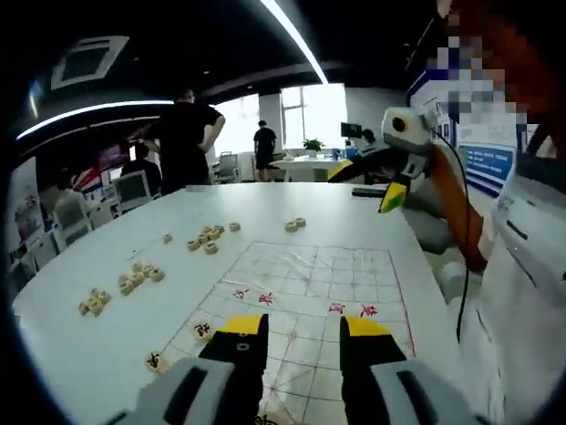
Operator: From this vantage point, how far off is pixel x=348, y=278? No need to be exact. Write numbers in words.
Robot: Twenty-four centimetres.
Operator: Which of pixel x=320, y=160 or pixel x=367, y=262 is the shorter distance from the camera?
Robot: Pixel x=367, y=262.
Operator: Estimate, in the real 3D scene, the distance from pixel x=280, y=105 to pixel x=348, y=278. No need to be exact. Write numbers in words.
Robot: Five hundred twenty-one centimetres.
